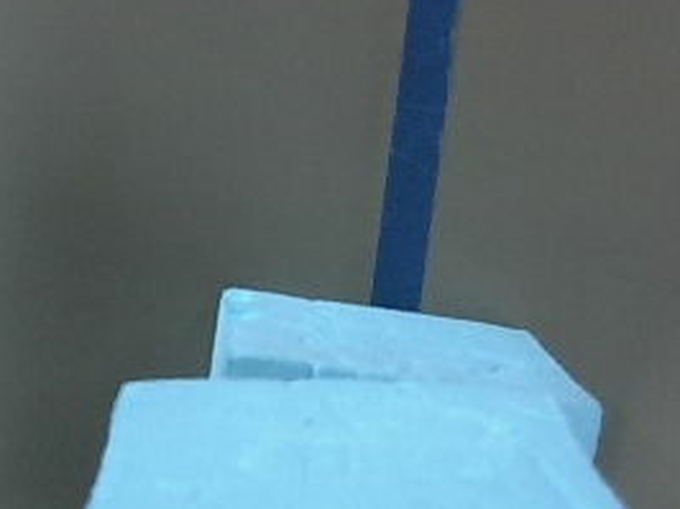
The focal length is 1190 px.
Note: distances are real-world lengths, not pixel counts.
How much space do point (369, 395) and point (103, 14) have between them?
0.106 metres

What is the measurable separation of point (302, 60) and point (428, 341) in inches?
2.36

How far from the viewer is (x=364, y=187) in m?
0.236

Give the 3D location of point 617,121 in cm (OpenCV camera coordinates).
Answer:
(5.4, -2.6, 23.7)

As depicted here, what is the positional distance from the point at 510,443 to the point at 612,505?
1.5cm

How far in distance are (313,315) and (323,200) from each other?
0.076 feet

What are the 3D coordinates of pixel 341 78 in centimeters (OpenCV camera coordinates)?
(0.0, -3.5, 23.3)

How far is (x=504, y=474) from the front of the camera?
145mm

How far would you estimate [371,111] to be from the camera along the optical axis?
0.234 metres

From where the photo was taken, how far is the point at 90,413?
240 millimetres

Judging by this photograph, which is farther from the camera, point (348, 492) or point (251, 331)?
point (251, 331)

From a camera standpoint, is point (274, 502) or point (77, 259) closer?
point (274, 502)

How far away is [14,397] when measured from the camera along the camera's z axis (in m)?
0.239

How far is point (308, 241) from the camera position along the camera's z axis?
0.237 meters

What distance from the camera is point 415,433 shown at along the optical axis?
0.153 metres

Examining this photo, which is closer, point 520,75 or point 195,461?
point 195,461

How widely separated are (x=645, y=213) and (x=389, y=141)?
2.07 inches

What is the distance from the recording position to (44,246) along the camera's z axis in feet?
0.769

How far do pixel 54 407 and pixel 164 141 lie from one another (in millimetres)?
59

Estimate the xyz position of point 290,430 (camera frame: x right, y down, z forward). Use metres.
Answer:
(-0.006, 0.022, 0.152)

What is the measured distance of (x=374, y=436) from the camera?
0.152 meters
